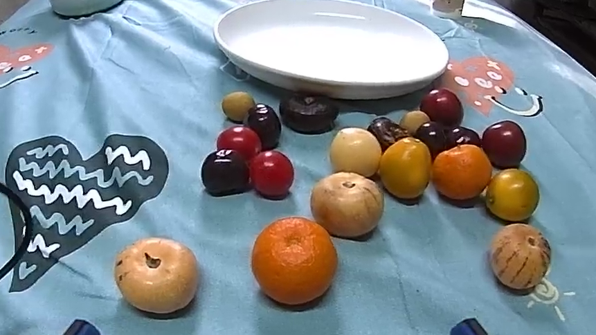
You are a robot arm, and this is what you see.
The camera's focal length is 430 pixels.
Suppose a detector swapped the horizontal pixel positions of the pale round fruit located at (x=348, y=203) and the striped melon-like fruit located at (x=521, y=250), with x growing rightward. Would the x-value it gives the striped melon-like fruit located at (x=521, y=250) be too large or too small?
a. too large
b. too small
b. too small
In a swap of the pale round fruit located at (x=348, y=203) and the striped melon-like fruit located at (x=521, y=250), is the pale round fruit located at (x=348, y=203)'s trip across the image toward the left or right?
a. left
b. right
b. right
